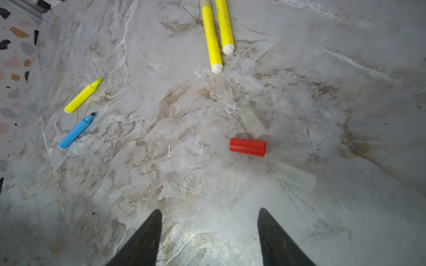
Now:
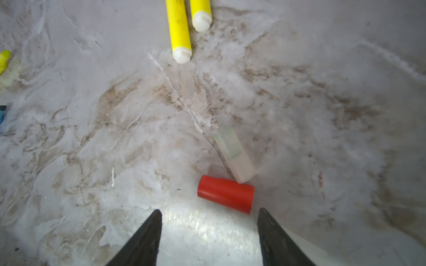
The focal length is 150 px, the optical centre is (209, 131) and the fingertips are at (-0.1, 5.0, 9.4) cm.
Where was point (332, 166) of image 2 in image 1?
[314, 123]
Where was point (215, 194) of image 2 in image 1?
[241, 146]
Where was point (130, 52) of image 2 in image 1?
[182, 71]
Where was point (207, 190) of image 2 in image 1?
[236, 145]
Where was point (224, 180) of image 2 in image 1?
[246, 139]
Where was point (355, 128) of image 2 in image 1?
[325, 99]
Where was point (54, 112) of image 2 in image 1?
[128, 113]
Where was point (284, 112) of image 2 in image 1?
[282, 94]
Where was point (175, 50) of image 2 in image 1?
[213, 66]
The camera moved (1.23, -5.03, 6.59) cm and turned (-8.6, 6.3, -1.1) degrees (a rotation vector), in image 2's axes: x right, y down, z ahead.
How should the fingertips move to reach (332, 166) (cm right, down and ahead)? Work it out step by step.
Match in image 1: (314, 123)
Lens distortion: small
With the camera's turn undone = (314, 123) rotated by (8.6, -6.3, 1.1) degrees = (293, 103)
Parallax in y = 103 - 166 = -63 px
Pixels from centre = 103 - 131 = -28 px
Depth = (focal length · move down - pixels from centre · move ahead) / parallax = (150 · (-5.03) - (-28) · 6.59) / (-63) = (-754.5 - (-184.52)) / (-63) = -569.98 / (-63) = 9.0 cm
Right of the camera = (x - centre x) · depth / focal length = (332 - 209) · 9.0 / 150 = 7.4 cm
Down from the camera = (y - centre y) · depth / focal length = (166 - 131) · 9.0 / 150 = 2.1 cm
Offset = (right, down, depth) - fingertips = (7.4, 2.1, 9.0) - (-0.1, 5.0, 9.4) = (7.5, -2.9, -0.4) cm
Between the fingers? no
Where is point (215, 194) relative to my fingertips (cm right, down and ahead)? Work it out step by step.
Match in image 1: (241, 146)
Lens distortion: small
With the camera's turn undone = (241, 146) rotated by (8.6, -6.3, 1.1) degrees = (224, 124)
Parallax in y = 124 - 194 = -70 px
Pixels from centre = 124 - 131 = -7 px
Depth = (focal length · move down - pixels from centre · move ahead) / parallax = (150 · (-5.03) - (-7) · 6.59) / (-70) = (-754.5 - (-46.13)) / (-70) = -708.37 / (-70) = 10.1 cm
Right of the camera ≈ 0.4 cm
Down from the camera ≈ 4.0 cm
Offset = (right, down, depth) - fingertips = (0.4, 4.0, 10.1) - (-0.1, 5.0, 9.4) = (0.5, -1.0, 0.7) cm
Between the fingers? maybe
